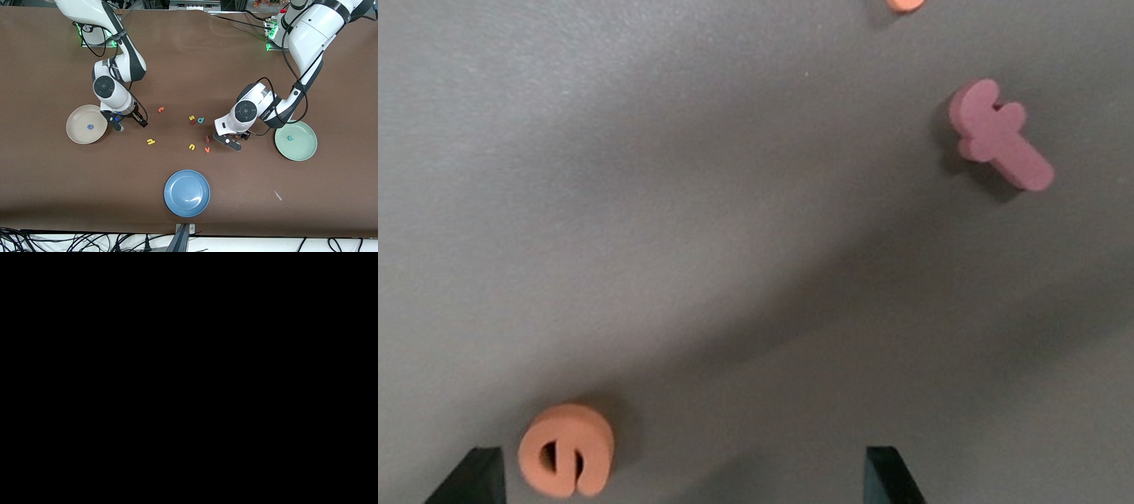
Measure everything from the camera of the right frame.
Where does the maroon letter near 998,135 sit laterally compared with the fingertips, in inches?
3.1 right

